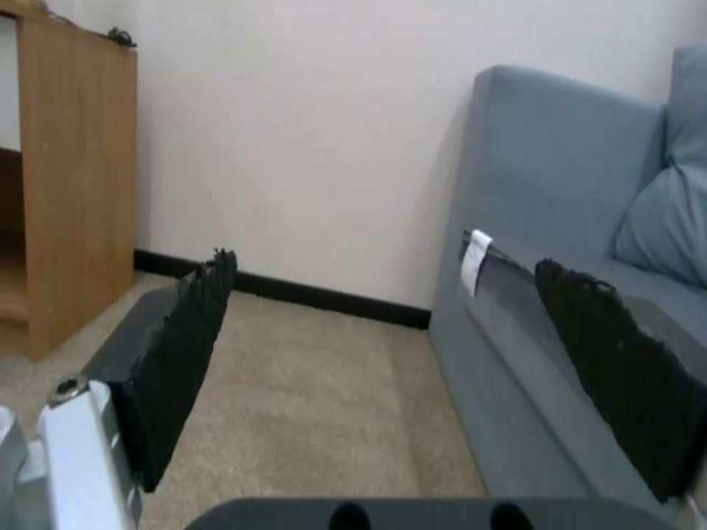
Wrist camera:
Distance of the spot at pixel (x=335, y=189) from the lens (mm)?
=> approx. 992mm
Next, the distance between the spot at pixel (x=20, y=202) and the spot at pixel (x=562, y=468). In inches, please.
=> approx. 46.3in
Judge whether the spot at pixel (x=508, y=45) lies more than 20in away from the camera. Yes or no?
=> yes
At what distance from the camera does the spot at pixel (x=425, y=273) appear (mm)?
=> approx. 1060mm
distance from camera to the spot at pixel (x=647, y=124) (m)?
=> approx. 0.827m
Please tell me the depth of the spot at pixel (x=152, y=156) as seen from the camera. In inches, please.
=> approx. 37.2in
